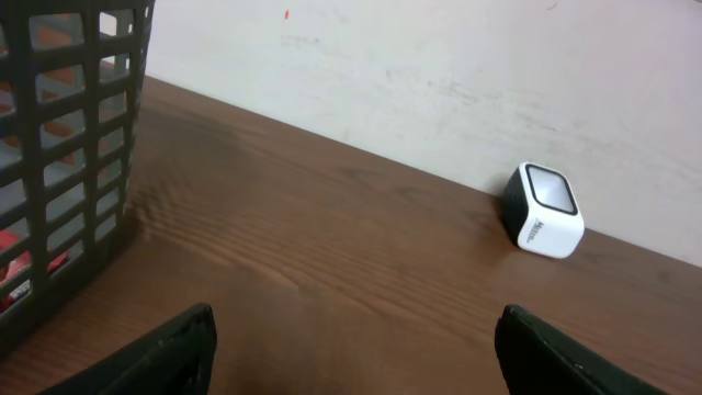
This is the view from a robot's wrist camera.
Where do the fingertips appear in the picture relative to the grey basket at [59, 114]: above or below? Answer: below
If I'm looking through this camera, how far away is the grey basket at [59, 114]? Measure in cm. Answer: 17.1 cm
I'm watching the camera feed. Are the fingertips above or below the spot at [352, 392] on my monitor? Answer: above
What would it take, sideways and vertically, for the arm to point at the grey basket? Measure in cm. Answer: 14.2 cm left, 3.3 cm up
